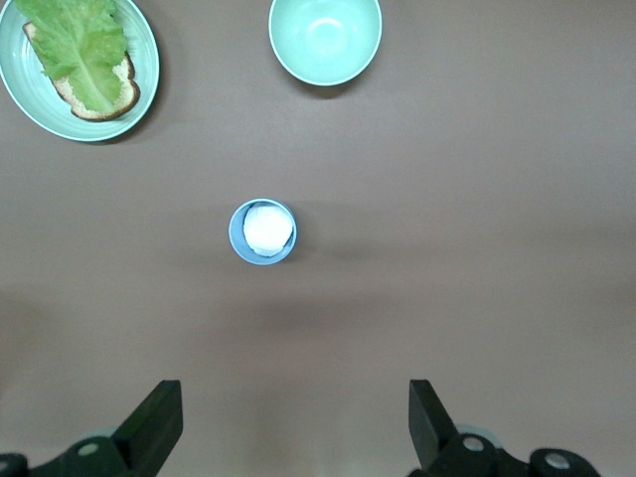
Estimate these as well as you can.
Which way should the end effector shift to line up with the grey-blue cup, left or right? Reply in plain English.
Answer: Pretty sure it's left.
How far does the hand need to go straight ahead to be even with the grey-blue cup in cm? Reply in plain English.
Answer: That'd be 34.5 cm.
